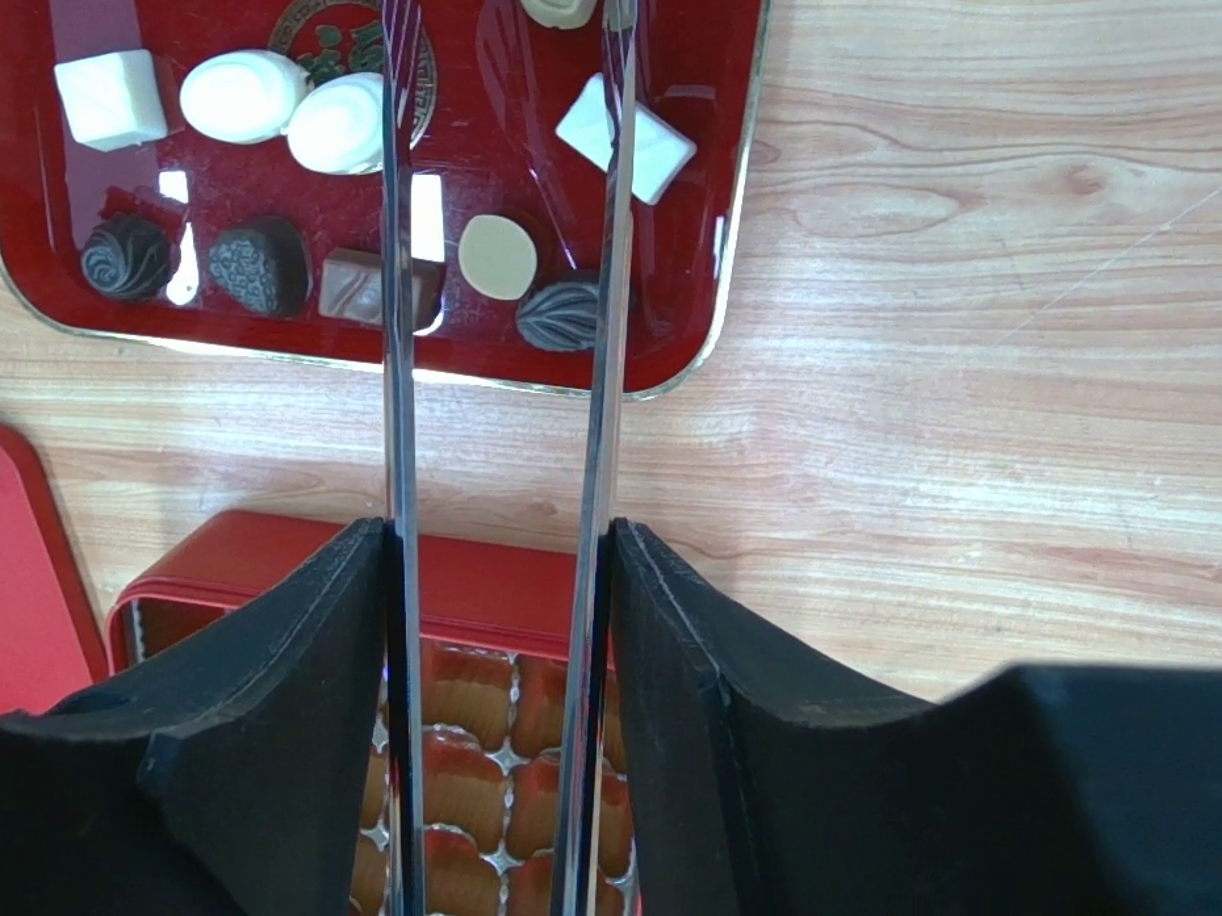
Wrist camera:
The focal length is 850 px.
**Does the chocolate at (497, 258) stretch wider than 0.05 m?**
No

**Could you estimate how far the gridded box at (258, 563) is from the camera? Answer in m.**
Approx. 0.281 m

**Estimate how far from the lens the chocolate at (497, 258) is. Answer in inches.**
Approx. 9.8 in

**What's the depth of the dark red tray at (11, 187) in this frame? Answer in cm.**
Approx. 28.0 cm

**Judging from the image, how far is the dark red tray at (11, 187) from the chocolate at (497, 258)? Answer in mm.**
Approx. 168 mm

